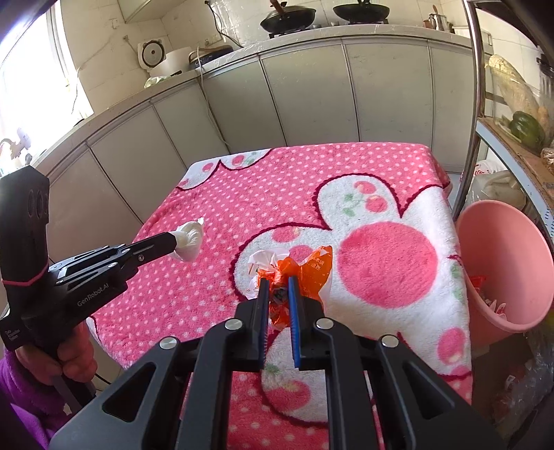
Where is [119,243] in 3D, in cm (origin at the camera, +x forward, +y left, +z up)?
(61.5, 58.1, -5.6)

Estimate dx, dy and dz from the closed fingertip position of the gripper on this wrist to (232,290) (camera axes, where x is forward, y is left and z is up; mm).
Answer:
(95, 52, -33)

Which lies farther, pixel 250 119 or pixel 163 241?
pixel 250 119

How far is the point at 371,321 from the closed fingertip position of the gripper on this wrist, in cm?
9.6

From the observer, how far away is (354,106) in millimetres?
835

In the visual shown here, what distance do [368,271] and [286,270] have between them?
0.11m

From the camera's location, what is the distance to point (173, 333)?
7.76 inches

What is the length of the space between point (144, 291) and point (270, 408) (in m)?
0.23

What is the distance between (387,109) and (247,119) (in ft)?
2.39

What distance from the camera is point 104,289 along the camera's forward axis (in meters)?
0.09

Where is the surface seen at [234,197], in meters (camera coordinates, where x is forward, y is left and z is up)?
(0.350, 0.074, 0.052)

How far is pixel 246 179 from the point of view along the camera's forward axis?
0.38 m

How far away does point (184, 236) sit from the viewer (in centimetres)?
18.3

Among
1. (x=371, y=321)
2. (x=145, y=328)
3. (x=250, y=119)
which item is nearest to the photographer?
(x=371, y=321)

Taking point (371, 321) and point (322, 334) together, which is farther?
point (371, 321)

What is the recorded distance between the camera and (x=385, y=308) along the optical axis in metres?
0.16

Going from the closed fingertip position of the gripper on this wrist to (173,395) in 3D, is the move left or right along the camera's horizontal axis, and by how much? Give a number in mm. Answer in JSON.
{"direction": "left", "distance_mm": 35}

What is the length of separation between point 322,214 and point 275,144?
38.06 inches

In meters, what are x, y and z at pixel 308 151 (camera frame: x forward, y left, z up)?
(0.371, -0.055, 0.142)

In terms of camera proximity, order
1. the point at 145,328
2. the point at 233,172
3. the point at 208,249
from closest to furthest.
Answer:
the point at 145,328 → the point at 208,249 → the point at 233,172

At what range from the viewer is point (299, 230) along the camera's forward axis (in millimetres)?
261

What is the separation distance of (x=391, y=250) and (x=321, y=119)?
931mm

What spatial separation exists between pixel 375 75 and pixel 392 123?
0.821 ft

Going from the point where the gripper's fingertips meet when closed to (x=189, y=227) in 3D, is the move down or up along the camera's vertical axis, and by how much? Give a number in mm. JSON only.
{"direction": "up", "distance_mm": 37}

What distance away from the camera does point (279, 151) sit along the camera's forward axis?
395mm

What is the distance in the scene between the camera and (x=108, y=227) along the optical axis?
0.57 meters

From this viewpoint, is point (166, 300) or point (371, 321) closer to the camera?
point (371, 321)
